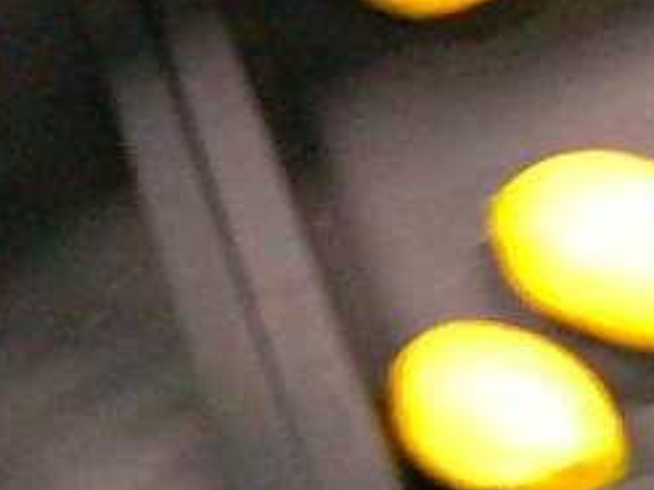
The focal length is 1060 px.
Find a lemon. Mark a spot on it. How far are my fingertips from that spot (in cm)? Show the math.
Where the fingertips would meet: pixel (306, 390), depth ≈ 10.0 cm
Lemon: pixel (496, 411), depth ≈ 32.3 cm
Forward = object depth - fingertip depth = 32.3 - 10.0 = 22.3 cm
Right of the fingertips ≈ 7.6 cm
Down from the fingertips ≈ 5.7 cm
Total distance = √(forward² + right² + down²) = √(22.3² + 7.6² + 5.7²) = 24.2 cm
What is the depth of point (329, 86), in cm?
44.8
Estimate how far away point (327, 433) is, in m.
0.333
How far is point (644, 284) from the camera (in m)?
0.334
